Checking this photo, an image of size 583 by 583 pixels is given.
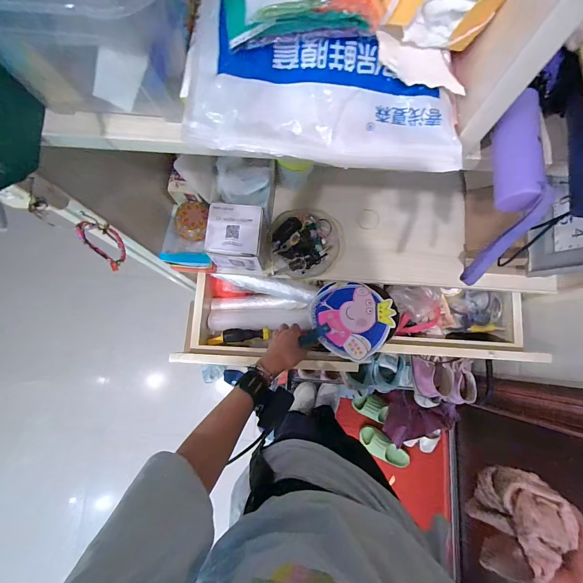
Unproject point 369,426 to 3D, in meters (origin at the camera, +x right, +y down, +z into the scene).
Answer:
(0.381, 0.661, 1.561)

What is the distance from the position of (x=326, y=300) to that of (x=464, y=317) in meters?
0.335

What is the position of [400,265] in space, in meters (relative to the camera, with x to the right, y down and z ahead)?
(0.238, -0.057, 0.696)

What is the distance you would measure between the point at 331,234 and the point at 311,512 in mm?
480

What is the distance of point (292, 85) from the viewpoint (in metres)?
0.233

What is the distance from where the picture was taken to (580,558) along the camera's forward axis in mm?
351

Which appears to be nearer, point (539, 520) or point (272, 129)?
point (272, 129)

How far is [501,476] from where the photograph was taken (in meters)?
0.413

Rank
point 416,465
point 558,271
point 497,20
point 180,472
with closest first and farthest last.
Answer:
point 497,20, point 180,472, point 558,271, point 416,465

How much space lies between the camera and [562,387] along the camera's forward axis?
0.730m

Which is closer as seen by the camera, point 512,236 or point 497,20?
point 497,20

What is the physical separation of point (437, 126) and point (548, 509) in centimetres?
44.0

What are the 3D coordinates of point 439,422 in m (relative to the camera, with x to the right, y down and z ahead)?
(0.595, 0.528, 1.278)

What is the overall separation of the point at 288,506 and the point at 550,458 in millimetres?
723

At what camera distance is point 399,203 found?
673mm

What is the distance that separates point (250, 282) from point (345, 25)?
55.4cm

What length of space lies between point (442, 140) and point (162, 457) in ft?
1.374

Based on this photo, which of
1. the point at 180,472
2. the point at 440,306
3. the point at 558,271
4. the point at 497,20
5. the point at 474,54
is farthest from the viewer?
the point at 440,306

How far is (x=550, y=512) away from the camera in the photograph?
36.4 centimetres

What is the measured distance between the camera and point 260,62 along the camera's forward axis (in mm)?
231

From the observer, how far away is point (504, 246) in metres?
0.262

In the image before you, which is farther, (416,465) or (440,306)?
(416,465)

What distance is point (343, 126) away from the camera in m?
0.238
